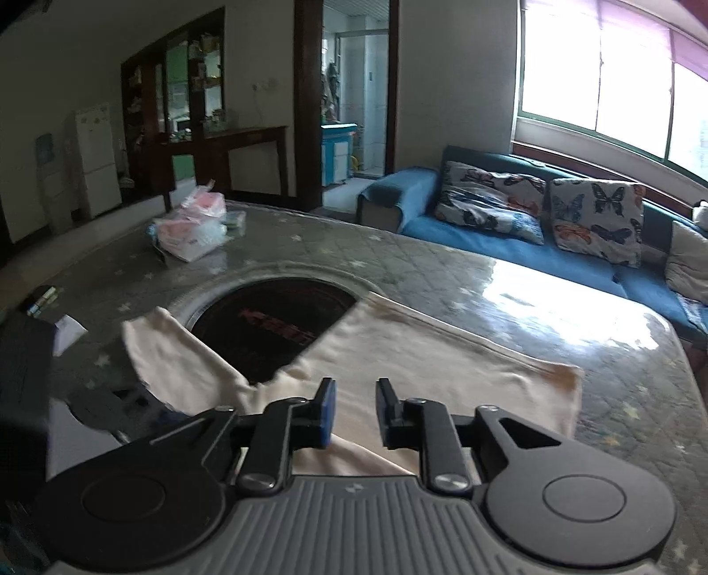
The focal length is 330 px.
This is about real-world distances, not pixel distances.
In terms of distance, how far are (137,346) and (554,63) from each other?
115.90 inches

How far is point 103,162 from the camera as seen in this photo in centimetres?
275.3

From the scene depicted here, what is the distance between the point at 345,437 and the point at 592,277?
1456 mm

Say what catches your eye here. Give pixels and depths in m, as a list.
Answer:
- cream shirt (420, 366): 0.322 m
- loose sleeve (172, 350): 0.340 m

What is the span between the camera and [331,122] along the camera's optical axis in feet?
11.26

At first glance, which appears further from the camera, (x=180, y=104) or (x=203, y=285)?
(x=180, y=104)

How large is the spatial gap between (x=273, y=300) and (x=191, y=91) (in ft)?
10.90

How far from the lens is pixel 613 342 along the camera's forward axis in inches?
13.89

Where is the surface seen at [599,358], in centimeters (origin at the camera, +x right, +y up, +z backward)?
(31.2, -6.5, -32.8)

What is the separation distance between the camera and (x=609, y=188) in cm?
129.3

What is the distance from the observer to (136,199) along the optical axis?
324.6 centimetres

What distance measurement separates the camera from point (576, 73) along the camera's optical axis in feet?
5.22

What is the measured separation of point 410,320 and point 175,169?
3.96 meters

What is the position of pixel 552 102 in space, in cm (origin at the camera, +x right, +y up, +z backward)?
(154.7, 159.2, -183.8)

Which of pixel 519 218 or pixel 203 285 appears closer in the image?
pixel 203 285

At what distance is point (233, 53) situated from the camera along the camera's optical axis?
6.728 ft

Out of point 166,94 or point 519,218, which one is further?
point 166,94

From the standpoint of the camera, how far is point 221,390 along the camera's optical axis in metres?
0.29
